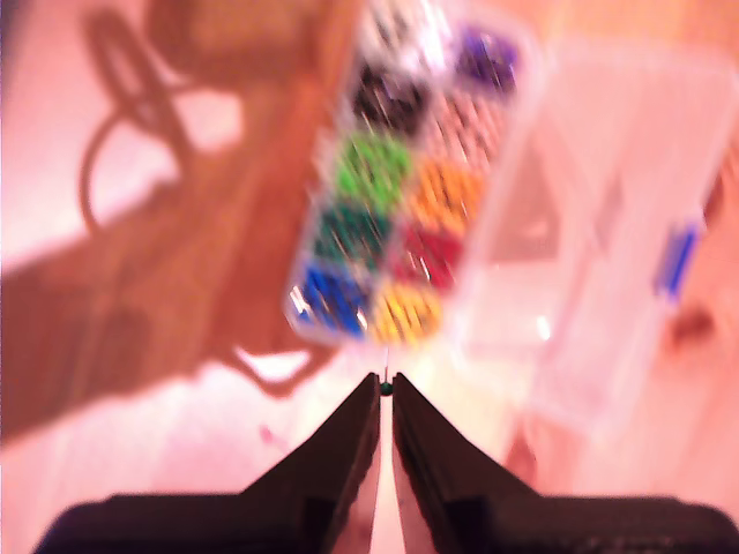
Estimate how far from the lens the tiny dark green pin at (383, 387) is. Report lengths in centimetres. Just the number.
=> 12.0
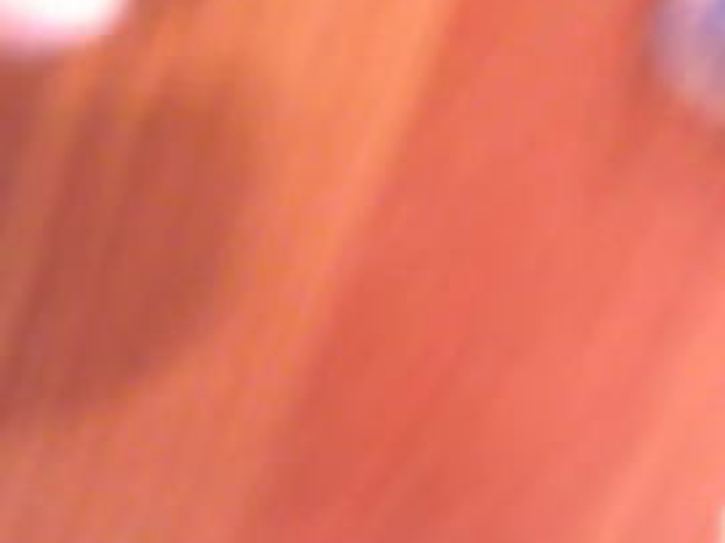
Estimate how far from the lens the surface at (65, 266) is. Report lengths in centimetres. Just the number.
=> 15.0
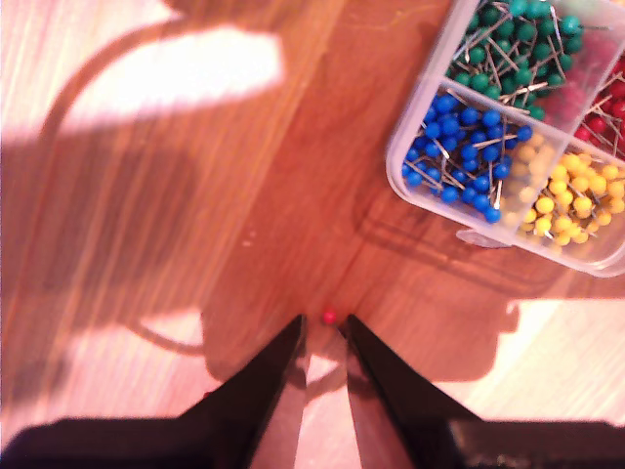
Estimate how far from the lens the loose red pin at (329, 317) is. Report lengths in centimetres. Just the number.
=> 12.9
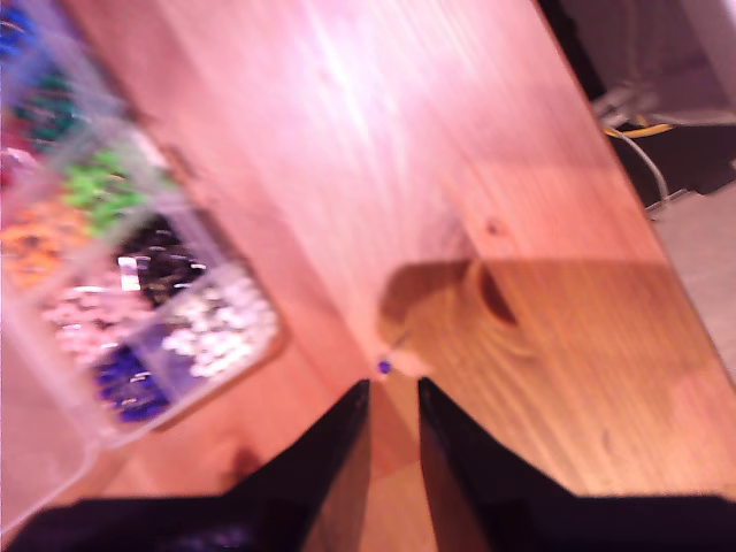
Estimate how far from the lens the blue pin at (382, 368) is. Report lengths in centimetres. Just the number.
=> 15.6
